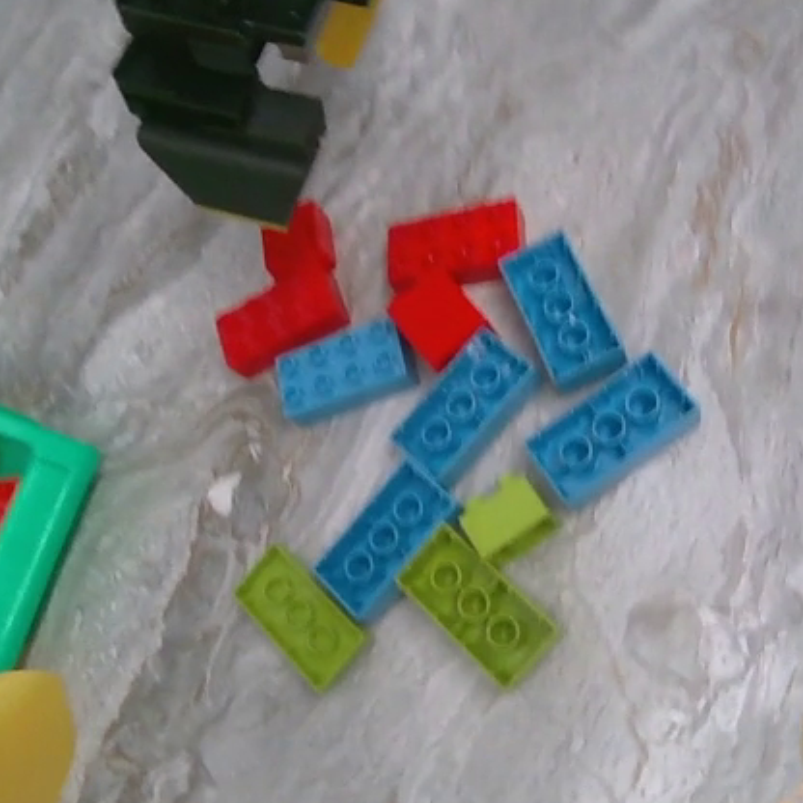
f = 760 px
* **fingertip distance (the blue block at pixel 641,410):** 9.0 inches
* **lateral correction for the blue brick at pixel 487,383:** Right
* **the blue brick at pixel 487,383 forward distance from tips along the approach axis:** 9.4 inches
